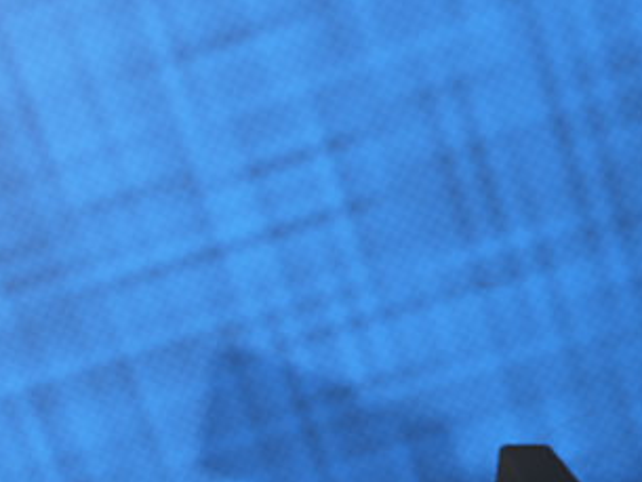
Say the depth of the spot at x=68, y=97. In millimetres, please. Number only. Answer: 167
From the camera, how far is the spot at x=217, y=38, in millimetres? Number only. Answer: 167
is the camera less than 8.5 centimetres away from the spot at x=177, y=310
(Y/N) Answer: N
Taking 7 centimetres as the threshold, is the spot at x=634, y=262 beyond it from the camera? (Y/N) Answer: Y
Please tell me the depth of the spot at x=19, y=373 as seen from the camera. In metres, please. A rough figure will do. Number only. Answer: 0.17
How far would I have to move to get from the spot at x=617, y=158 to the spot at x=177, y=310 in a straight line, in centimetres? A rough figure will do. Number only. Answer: 8
